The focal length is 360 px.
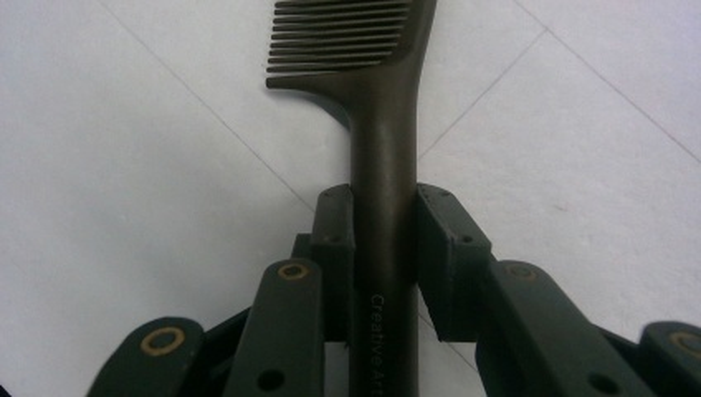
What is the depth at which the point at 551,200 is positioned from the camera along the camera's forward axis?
0.110 meters

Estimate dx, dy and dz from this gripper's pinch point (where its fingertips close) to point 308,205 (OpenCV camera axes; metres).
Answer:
(-0.022, -0.006, 0.001)

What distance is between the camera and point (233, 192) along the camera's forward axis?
114 millimetres

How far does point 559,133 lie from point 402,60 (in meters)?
0.058

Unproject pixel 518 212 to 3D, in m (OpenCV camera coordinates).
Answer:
(0.052, 0.004, 0.110)

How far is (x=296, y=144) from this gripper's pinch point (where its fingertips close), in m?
0.036

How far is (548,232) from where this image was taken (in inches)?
4.32

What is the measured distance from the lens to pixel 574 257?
109 mm

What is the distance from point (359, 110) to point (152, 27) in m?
0.081

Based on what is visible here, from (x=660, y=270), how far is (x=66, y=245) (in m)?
0.186

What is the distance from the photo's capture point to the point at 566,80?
4.39 inches

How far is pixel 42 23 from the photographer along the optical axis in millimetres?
119

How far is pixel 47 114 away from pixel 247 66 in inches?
2.70

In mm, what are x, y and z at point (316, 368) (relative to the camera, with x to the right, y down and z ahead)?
(-4, 23, 49)

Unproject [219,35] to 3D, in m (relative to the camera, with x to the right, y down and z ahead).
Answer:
(-0.042, -0.054, 0.117)

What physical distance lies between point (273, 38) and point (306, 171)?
4.0cm

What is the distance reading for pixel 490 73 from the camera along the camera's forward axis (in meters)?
0.112

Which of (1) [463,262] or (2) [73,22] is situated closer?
(1) [463,262]

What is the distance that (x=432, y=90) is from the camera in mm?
113

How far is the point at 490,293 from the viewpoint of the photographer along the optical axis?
0.067m

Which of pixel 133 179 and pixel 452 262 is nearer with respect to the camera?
pixel 452 262

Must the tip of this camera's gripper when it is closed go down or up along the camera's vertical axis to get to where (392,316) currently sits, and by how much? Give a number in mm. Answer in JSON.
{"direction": "down", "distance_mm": 19}

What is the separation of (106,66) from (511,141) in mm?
133

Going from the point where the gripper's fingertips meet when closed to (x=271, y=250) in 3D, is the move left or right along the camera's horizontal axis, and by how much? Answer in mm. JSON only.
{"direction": "left", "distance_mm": 33}
